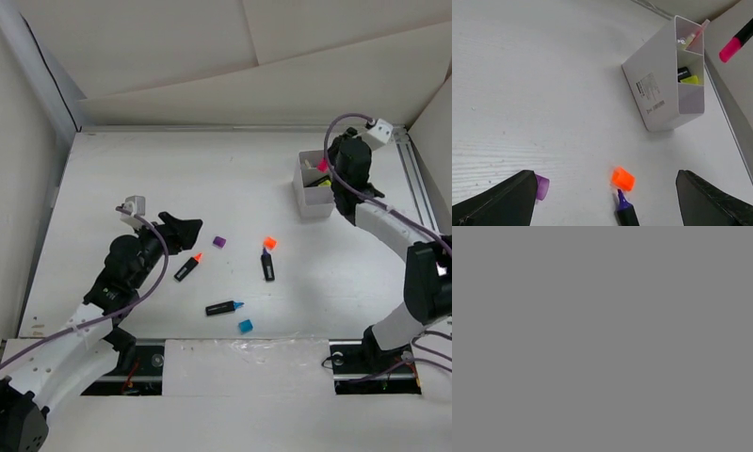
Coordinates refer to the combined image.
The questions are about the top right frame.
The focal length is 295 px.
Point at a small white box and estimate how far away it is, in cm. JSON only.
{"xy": [664, 91], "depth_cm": 48.6}
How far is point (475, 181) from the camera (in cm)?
29.4
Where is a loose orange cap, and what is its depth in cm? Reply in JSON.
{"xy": [622, 178], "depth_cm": 41.8}
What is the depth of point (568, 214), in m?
0.350
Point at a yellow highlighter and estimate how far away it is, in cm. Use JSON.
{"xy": [691, 80], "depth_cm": 52.8}
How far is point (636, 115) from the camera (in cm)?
51.9
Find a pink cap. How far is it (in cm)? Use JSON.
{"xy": [733, 40], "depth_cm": 43.9}
